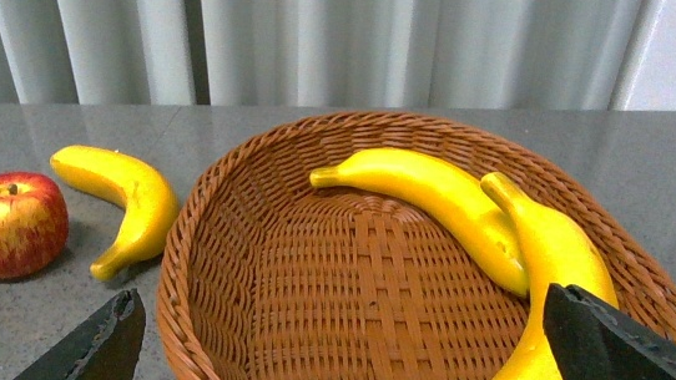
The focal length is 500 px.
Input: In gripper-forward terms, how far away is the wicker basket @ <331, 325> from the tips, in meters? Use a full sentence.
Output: In the pointing direction, the distance still to close between the jaws and the wicker basket @ <331, 325> is 0.137 m.
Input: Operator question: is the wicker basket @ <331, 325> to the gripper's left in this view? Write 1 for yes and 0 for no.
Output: 0
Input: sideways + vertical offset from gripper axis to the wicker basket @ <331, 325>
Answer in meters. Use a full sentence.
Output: The gripper should go 0.016 m to the right and 0.147 m down.
